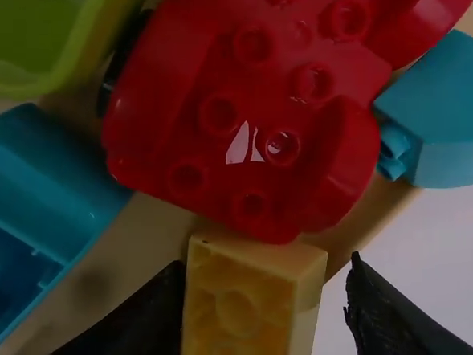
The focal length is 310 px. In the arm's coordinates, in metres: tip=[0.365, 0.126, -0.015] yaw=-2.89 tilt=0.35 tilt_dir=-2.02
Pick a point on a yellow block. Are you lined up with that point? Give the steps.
Yellow block: at (240, 312)
Spot straight below the gripper: (265, 279)
Gap right in the image ~ -0.011 m
Gap up in the image ~ 0.004 m
Image right, in the arm's axes = (cos(yaw), sin(yaw)) = (cos(-2.89), sin(-2.89)) = (-0.969, -0.249)
Image up, in the arm's axes = (-sin(yaw), cos(yaw)) = (0.249, -0.969)
Move = gap right * image right + gap up * image up = -0.011 * (-0.969, -0.249) + 0.004 * (0.249, -0.969) = (0.012, -0.001) m
New position = tip + move = (0.365, 0.126) + (0.012, -0.001) = (0.377, 0.125) m
Length of the move = sqrt(0.012**2 + (-0.001)**2) = 0.012 m
Lined up (within 0.02 m)? 0.012 < 0.02, so yes
